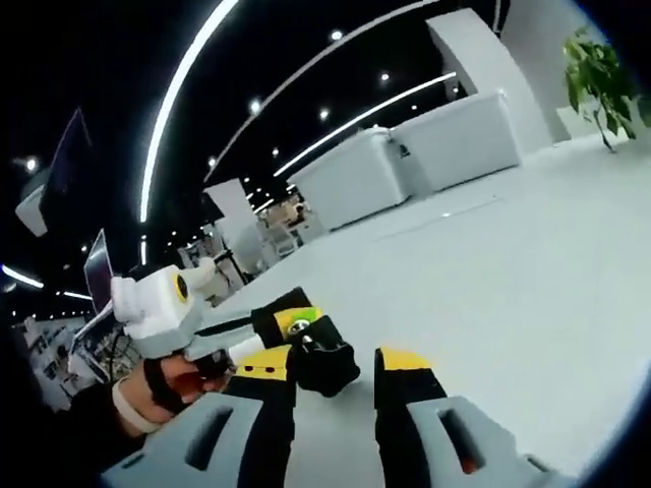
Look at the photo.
Let me check the distance from the spot at (x=221, y=245) to the knob at (x=326, y=368).
Answer:
1786 millimeters
I'd like the distance from the camera to the knob at (x=326, y=368).
Answer:
106 millimeters
Need depth of the spot at (x=402, y=159) from the camera.
Answer:
703 millimeters
the depth at the spot at (x=405, y=339)?
Answer:
138 millimeters
Which of the spot at (x=411, y=390) and the spot at (x=221, y=245) is at the greater distance from the camera?
Answer:
the spot at (x=221, y=245)
